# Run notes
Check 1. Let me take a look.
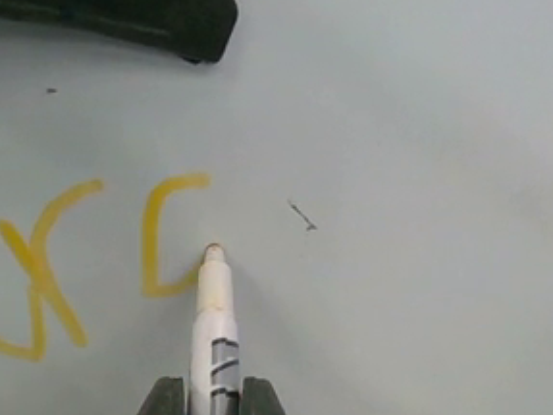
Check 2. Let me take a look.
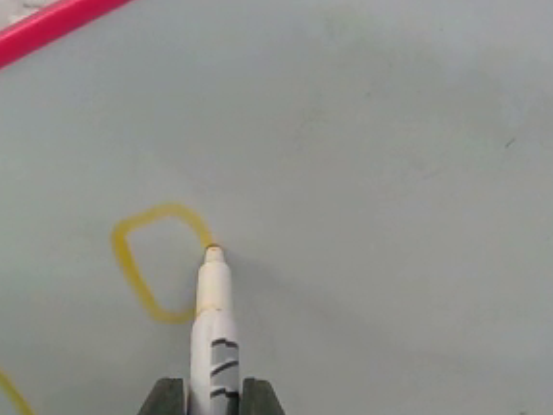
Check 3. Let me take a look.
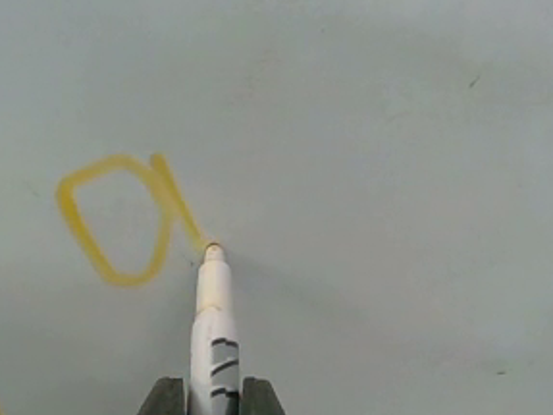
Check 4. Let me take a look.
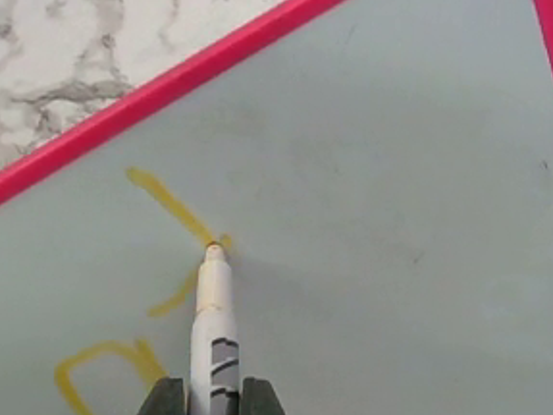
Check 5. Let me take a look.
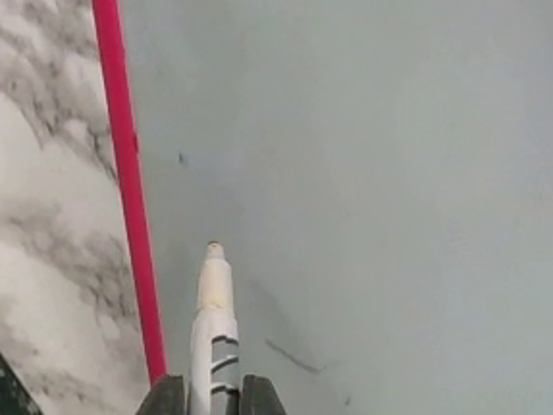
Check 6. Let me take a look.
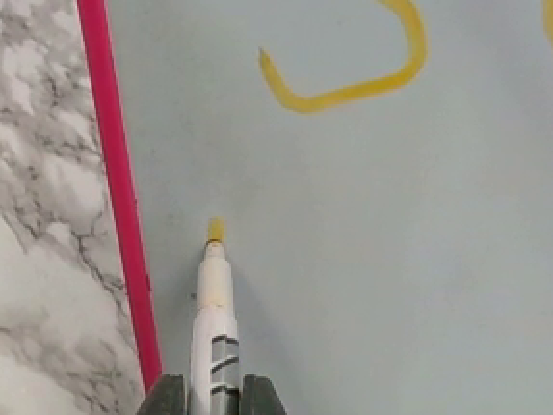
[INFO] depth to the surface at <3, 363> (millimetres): 332
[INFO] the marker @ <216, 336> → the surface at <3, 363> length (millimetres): 216
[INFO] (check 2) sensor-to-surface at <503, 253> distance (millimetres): 205
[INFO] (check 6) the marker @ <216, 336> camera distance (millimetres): 152
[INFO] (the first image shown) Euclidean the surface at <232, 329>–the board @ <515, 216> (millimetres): 82
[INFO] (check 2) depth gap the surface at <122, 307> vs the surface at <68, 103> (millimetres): 26
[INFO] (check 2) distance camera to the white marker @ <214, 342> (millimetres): 148
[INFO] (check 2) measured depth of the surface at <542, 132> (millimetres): 189
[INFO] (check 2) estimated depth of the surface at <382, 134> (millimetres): 179
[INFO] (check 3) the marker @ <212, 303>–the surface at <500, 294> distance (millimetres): 93
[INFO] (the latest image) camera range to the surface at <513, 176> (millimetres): 183
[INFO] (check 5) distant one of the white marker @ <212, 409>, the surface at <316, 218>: surface at <316, 218>
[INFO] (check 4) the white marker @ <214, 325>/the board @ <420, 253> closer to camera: white marker
